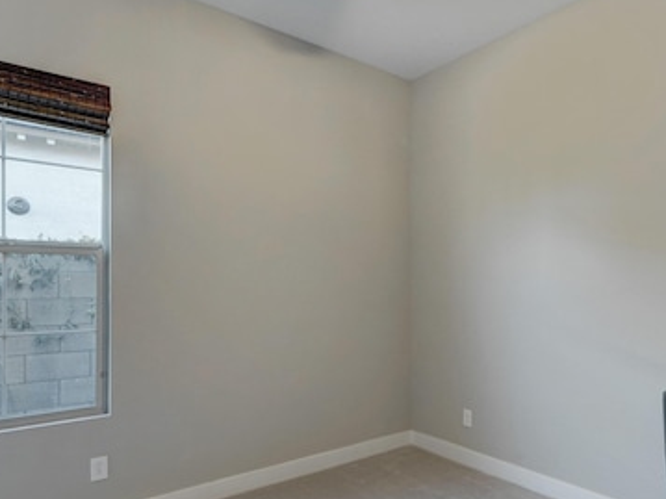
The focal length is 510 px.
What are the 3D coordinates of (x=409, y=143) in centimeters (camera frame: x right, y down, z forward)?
(62, -82, 399)

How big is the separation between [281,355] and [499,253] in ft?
5.12

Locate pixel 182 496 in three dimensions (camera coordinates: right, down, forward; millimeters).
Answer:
(-812, 1387, 2956)

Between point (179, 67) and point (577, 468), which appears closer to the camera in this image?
point (577, 468)

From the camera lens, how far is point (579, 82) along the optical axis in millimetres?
2739

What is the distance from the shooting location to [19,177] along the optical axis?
9.06ft

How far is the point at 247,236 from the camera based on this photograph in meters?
3.27

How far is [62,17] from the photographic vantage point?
2.83m

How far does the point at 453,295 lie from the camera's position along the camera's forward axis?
353 cm

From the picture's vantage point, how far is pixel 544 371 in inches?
111

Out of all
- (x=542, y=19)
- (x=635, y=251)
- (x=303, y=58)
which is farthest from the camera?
(x=303, y=58)

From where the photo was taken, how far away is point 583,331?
2.62 metres

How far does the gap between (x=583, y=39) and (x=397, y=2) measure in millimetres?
1065

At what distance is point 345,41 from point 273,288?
1.67 m

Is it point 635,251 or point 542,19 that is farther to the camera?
point 542,19

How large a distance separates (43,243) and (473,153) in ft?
8.17

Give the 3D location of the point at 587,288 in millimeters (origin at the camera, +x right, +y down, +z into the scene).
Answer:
(1423, 213, 2620)

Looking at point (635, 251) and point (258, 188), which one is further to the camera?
point (258, 188)

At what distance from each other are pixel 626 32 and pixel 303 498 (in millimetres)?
3141

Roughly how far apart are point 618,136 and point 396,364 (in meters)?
2.23

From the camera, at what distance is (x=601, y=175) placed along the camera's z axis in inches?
102

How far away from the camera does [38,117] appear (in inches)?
108

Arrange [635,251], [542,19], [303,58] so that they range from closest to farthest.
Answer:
1. [635,251]
2. [542,19]
3. [303,58]
